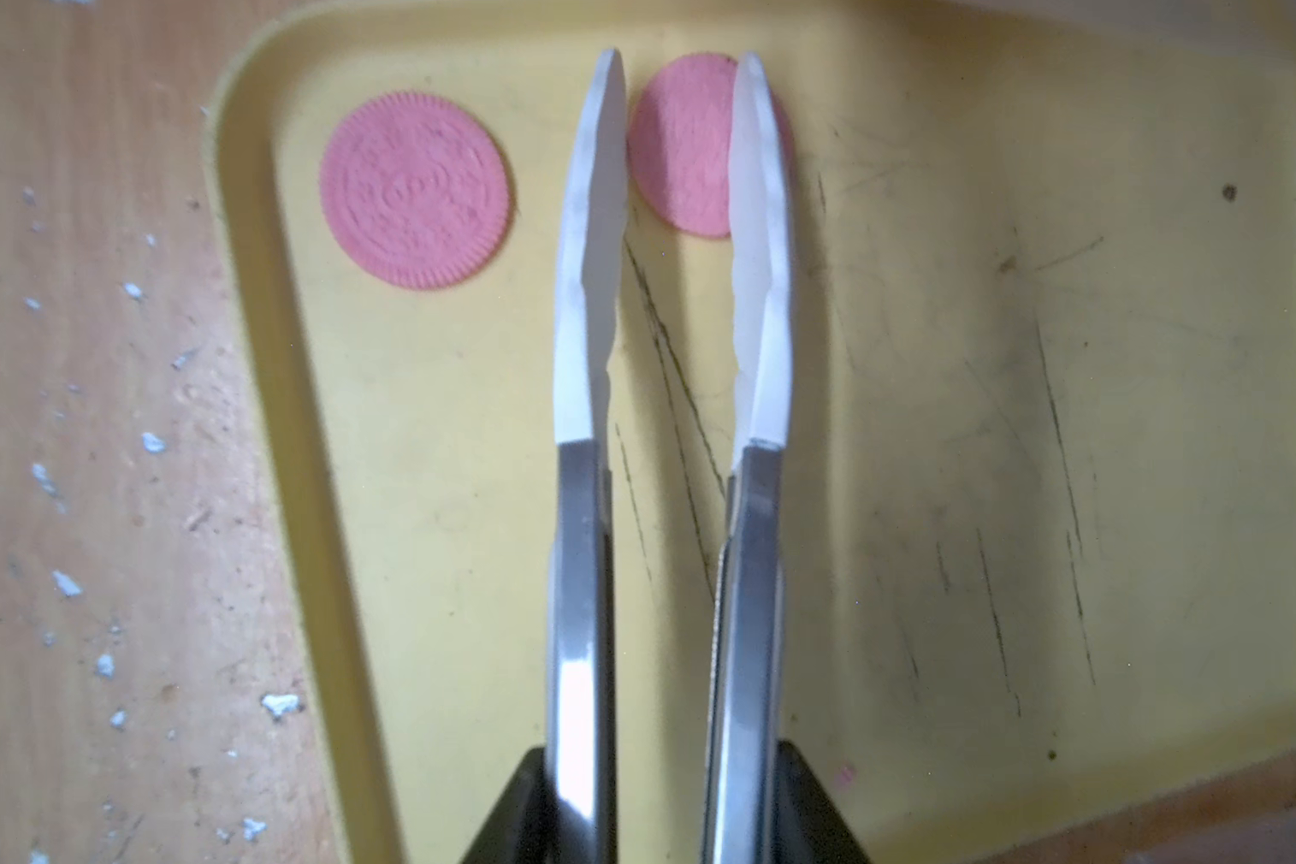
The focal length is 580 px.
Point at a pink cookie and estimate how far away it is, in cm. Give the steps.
Location: (416, 186)
Edges: (349, 255), (479, 126)
Size in pixels = sqrt((479 - 349)^2 + (255 - 126)^2) = 183 px
Actual size: about 4.2 cm
Distance = focal length * actual size / size in pixels = 580 * 4.2 / 183 = 13.3 cm
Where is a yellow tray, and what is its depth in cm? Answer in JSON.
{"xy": [1094, 543], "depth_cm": 17.2}
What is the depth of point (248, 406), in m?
0.137
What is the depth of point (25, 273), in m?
0.129
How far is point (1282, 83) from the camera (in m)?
0.178
